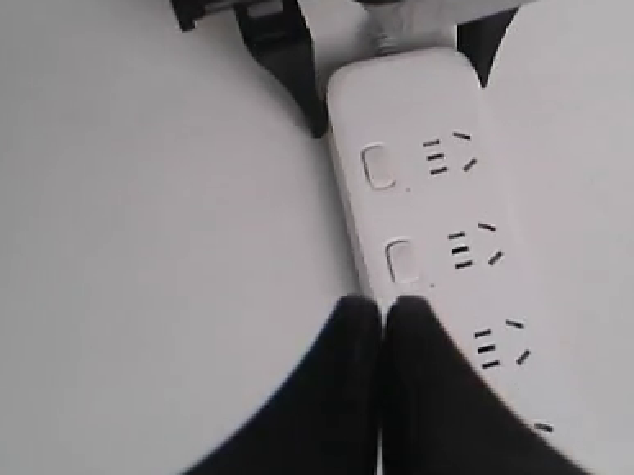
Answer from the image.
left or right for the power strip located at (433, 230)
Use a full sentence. Relative to the gripper, the power strip located at (433, 230) is on the right.
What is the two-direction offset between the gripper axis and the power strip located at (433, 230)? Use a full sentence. Aligning the claw with the power strip located at (433, 230) in gripper coordinates takes 0.027 metres right and 0.068 metres down.
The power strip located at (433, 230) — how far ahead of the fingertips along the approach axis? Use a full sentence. Along the gripper's pointing direction, the power strip located at (433, 230) lies ahead of the fingertips by 0.206 metres.
